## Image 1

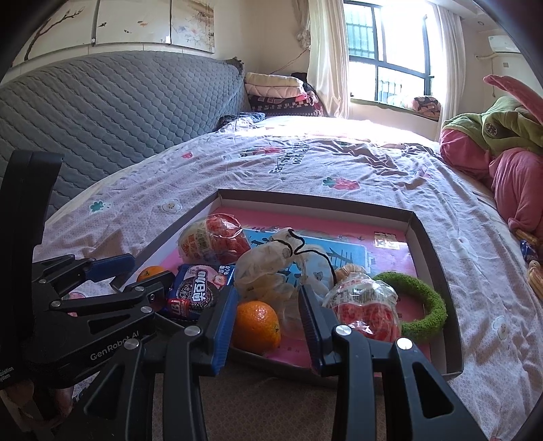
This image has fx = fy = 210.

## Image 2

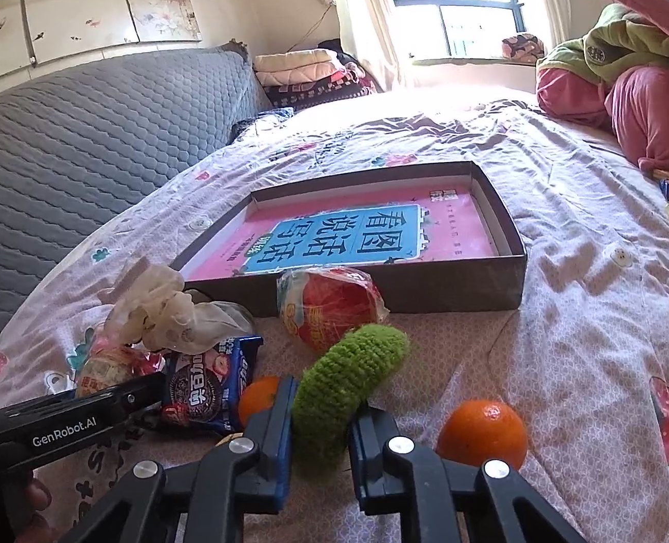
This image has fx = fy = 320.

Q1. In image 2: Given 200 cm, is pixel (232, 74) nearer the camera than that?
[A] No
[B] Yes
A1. [B] Yes

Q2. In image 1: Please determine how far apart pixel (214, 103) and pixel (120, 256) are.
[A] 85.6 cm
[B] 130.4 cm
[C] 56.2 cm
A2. [B] 130.4 cm

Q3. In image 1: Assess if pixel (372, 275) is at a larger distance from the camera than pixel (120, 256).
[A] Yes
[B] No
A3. [A] Yes

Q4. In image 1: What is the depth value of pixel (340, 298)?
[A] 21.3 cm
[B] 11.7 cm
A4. [B] 11.7 cm

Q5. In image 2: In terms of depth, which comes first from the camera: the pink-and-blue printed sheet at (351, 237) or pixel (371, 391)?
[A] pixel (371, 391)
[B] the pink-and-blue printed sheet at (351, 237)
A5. [A] pixel (371, 391)

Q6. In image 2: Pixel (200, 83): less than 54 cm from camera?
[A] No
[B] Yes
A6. [A] No

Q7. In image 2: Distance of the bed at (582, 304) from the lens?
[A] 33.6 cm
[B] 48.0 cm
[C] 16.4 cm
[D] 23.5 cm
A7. [C] 16.4 cm

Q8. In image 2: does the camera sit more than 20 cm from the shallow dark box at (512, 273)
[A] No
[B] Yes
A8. [A] No

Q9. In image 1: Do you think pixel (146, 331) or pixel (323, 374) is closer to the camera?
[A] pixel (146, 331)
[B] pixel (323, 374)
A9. [B] pixel (323, 374)

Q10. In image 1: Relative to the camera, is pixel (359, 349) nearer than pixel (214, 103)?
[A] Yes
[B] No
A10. [A] Yes

